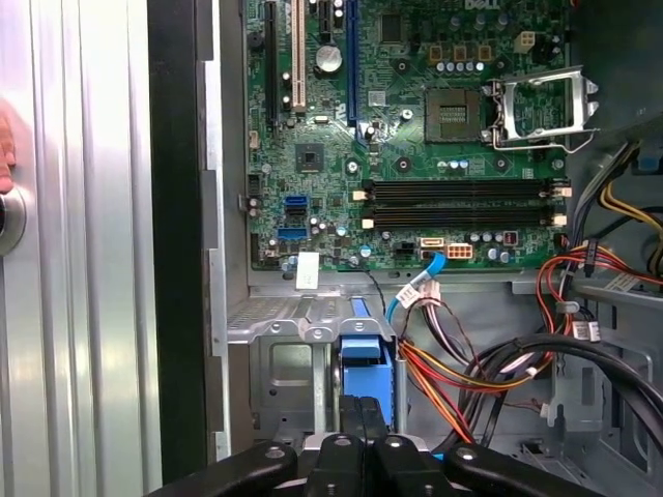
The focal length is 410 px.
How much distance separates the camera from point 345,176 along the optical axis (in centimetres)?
31.3

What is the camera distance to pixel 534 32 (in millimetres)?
306

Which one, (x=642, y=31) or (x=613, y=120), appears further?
(x=613, y=120)

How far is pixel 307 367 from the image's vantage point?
333mm

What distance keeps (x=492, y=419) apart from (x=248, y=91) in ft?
1.05

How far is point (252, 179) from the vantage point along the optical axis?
0.31 m

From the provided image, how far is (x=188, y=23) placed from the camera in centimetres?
15.8

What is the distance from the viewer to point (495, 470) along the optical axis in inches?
3.95

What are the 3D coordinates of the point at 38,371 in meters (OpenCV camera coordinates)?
(-0.247, 0.099, 0.342)

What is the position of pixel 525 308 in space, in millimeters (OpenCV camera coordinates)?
(156, 43, 327)

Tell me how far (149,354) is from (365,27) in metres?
0.31

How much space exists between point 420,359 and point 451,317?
0.217 feet

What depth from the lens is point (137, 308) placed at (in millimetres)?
340

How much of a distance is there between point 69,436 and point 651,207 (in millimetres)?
512

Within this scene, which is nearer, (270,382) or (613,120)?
(613,120)

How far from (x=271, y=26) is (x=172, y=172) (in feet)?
0.67

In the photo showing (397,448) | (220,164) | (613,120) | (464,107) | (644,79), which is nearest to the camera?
(397,448)

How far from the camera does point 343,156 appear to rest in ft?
1.02

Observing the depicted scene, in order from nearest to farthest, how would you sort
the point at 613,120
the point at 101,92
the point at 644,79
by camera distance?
the point at 644,79 < the point at 613,120 < the point at 101,92

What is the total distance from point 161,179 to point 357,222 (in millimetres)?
176

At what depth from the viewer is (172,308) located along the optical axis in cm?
16.2

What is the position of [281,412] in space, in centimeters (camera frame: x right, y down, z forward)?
(-4.1, 13.0, 33.3)

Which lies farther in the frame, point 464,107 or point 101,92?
point 101,92
